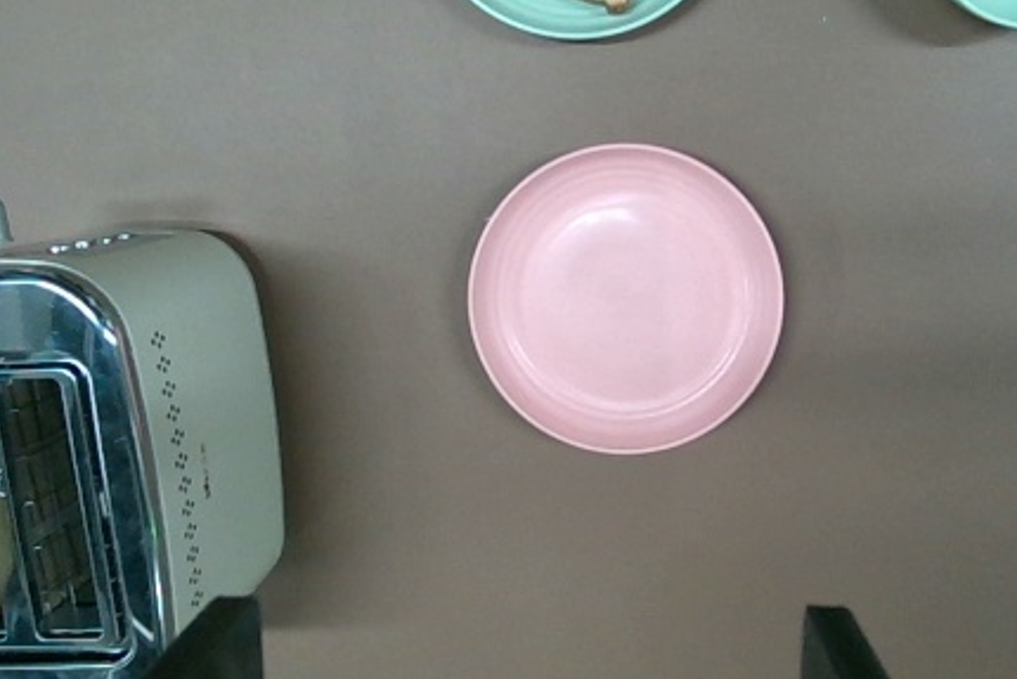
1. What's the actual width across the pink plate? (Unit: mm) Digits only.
202
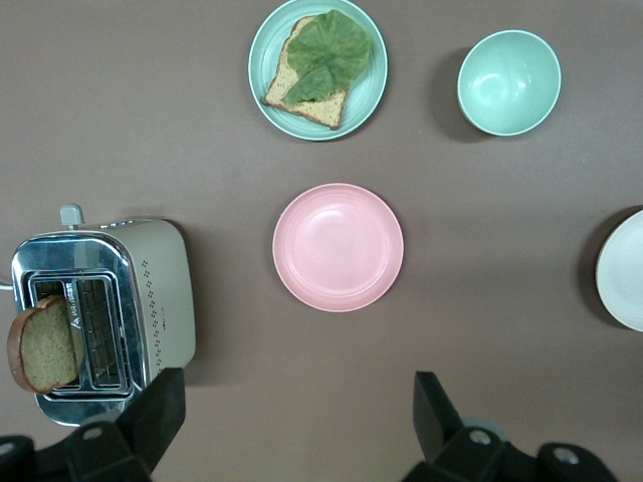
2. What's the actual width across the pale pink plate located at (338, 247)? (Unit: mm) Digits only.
203
